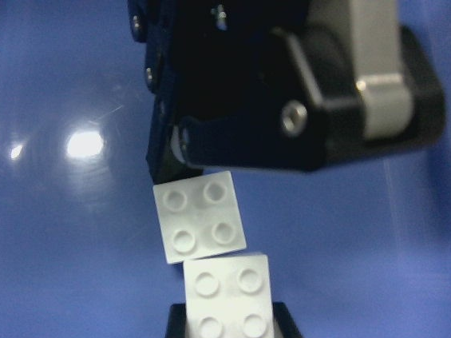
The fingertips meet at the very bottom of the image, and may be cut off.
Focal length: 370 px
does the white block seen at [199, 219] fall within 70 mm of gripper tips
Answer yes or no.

Yes

